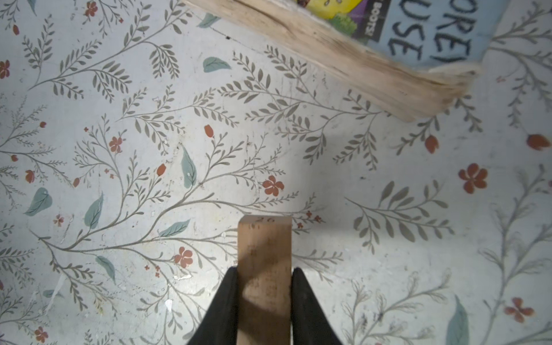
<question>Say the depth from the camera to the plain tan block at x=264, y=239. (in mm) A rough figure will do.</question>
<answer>I'd say 81 millimetres.</answer>
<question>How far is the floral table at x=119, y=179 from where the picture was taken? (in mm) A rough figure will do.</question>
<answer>That's 166 millimetres.</answer>
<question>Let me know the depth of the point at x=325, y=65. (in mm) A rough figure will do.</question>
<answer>121 millimetres from the camera.</answer>
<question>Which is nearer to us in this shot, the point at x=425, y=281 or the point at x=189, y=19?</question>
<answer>The point at x=425, y=281 is in front.</answer>
